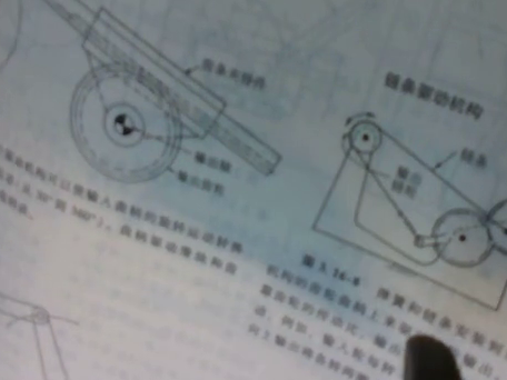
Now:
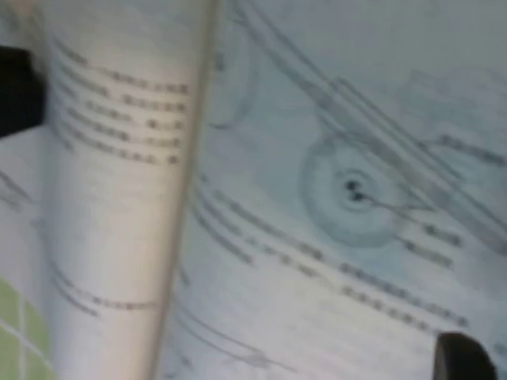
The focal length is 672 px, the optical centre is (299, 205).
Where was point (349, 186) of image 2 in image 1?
[118, 119]
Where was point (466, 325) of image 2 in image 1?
[240, 250]
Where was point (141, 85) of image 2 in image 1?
out of view
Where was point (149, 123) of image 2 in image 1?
out of view
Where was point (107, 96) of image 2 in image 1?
out of view
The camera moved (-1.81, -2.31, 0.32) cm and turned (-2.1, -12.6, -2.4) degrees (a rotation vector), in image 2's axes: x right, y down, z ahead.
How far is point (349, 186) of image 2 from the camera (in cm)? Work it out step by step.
Match in image 1: (118, 119)
Lens distortion: small
Without the rotation = (118, 119) rotated by (2.1, 12.6, 2.4) degrees = (274, 93)
Disparity in y = 93 - 186 = -93 px
Pixels from centre = 93 - 205 = -112 px
Depth = (focal length · move down - pixels from centre · move ahead) / disparity = (672 · (-2.31) - (-112) · 0.32) / (-93) = (-1552.32 - (-35.84)) / (-93) = -1516.48 / (-93) = 16.3 cm
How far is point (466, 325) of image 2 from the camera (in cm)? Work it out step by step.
Match in image 1: (240, 250)
Lens distortion: small
Without the rotation = (240, 250) rotated by (2.1, 12.6, 2.4) degrees = (387, 226)
Disparity in y = 226 - 325 = -99 px
Pixels from centre = 226 - 205 = 21 px
Depth = (focal length · move down - pixels from centre · move ahead) / disparity = (672 · (-2.31) - 21 · 0.32) / (-99) = (-1552.32 - 6.72) / (-99) = -1559.04 / (-99) = 15.7 cm
